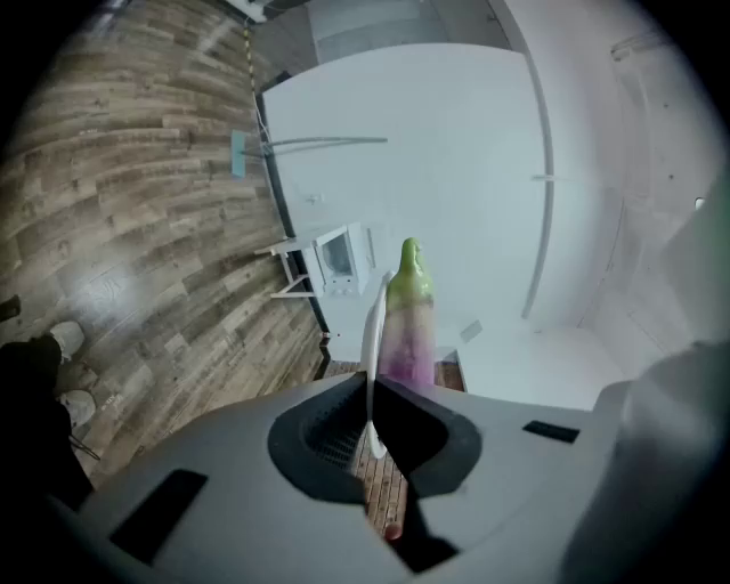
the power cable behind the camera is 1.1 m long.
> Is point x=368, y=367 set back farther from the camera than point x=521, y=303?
nope
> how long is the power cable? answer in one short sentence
the power cable is 1.1 m long.
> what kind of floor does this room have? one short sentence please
the room has a wood-look plank floor.
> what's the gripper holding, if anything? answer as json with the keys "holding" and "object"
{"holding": true, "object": "thin white object seen edge-on"}
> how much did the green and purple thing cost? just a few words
can't tell from the photo
